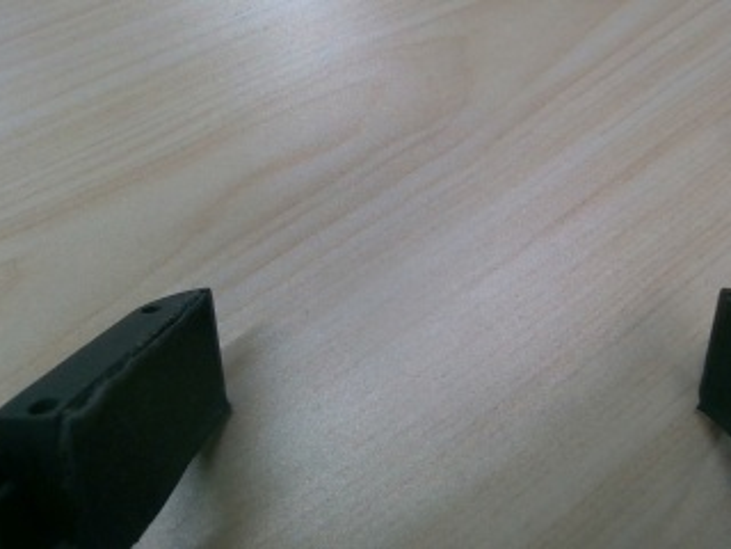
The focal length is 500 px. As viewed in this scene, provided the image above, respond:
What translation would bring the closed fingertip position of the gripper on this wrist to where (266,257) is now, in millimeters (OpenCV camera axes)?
(-43, -11, 4)

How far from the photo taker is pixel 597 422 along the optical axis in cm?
9.2

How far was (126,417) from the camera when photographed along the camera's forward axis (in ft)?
0.214

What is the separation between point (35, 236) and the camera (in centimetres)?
12.3

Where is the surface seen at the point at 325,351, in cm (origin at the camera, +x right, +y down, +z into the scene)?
(-0.8, 1.6, 10.4)

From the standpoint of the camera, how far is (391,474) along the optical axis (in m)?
0.092

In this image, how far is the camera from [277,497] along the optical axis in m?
0.092

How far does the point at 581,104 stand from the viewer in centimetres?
12.9

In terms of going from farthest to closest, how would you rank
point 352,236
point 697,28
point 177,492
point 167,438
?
point 697,28, point 352,236, point 177,492, point 167,438

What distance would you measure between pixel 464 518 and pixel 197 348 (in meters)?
0.055

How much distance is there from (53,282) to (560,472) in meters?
0.115

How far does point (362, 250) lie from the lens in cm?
11.4

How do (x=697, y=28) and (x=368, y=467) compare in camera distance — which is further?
(x=697, y=28)

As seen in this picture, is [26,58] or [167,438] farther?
[26,58]

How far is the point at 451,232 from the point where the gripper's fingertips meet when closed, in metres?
0.018

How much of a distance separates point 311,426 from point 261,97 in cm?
9.0

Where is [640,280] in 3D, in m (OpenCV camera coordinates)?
(0.061, 0.001, 0.105)

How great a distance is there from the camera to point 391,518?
89mm

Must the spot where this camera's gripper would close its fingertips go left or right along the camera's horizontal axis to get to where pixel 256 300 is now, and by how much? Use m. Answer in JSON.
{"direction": "left", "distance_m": 0.044}

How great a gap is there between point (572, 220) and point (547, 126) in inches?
1.15

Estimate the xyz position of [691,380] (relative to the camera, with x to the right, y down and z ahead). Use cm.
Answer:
(6.6, 2.1, 9.4)

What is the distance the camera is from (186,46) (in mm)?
150

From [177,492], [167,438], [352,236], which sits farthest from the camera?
[352,236]

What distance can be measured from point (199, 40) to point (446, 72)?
0.074 metres

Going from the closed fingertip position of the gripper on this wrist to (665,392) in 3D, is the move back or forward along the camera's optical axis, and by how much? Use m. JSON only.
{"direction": "back", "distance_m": 0.019}

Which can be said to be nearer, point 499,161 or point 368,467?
point 368,467
